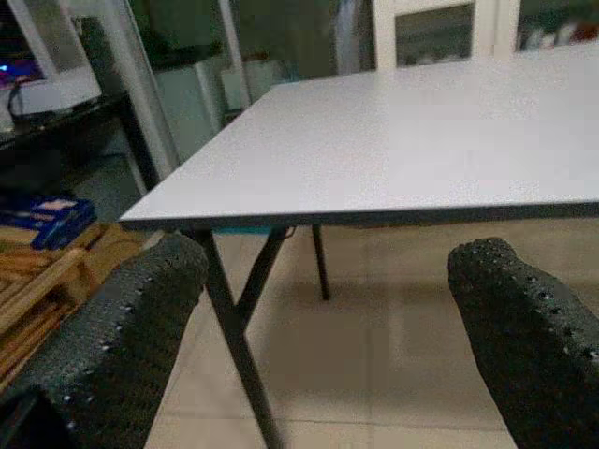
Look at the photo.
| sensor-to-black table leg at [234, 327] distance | 565 mm. |
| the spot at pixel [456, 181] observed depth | 385 mm. |
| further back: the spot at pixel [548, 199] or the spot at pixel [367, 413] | The spot at pixel [367, 413]. |
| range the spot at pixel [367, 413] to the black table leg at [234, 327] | 572 mm. |
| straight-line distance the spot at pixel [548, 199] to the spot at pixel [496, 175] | 64 mm. |
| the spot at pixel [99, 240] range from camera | 1303 mm. |
